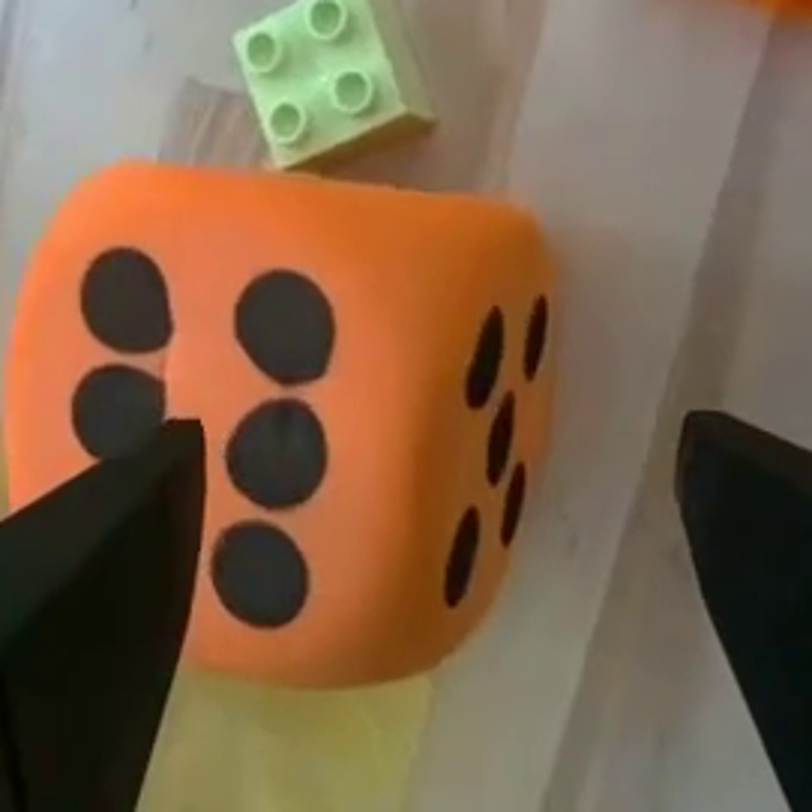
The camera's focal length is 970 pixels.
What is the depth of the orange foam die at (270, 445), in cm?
15.0
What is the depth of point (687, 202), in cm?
19.3
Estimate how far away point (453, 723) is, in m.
0.22
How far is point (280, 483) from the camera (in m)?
0.14
